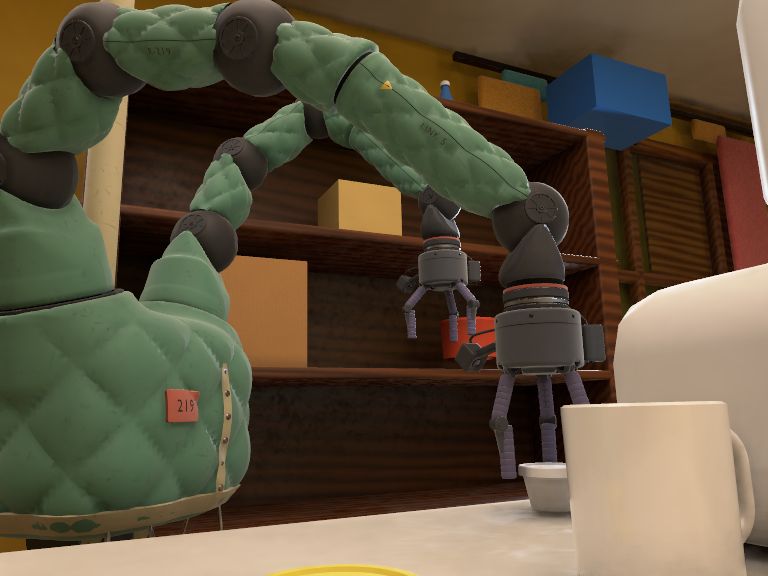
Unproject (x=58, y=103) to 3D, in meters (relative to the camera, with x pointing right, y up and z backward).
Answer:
(-0.366, 0.207, -0.682)

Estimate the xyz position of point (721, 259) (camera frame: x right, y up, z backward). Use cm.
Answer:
(189.9, 16.0, -341.2)

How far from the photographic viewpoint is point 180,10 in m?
0.654

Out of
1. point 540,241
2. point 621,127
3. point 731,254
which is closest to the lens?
point 540,241

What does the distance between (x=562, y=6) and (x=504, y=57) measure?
16.82 inches

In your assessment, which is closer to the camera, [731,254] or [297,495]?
[297,495]

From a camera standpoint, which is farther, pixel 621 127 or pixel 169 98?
pixel 621 127

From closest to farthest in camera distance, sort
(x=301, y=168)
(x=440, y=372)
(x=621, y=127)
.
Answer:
(x=440, y=372), (x=301, y=168), (x=621, y=127)

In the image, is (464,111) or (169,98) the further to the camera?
(464,111)

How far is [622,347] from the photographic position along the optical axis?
1.531 feet

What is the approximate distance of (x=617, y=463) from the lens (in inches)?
11.06

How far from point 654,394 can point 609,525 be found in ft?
0.571

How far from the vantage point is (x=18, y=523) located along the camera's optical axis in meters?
0.691

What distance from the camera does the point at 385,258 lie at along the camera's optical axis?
1984 millimetres

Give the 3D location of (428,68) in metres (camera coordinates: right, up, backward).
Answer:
(0.214, 1.054, -2.913)

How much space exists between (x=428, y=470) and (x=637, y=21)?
7.319 feet

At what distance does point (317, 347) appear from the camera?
210.9 cm

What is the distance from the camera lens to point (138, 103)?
6.343ft

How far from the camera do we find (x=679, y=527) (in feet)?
0.876

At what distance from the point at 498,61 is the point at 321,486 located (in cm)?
225.8

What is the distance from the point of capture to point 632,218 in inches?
124.76

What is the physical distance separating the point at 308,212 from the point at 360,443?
0.840 metres

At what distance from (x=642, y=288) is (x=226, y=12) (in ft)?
9.500
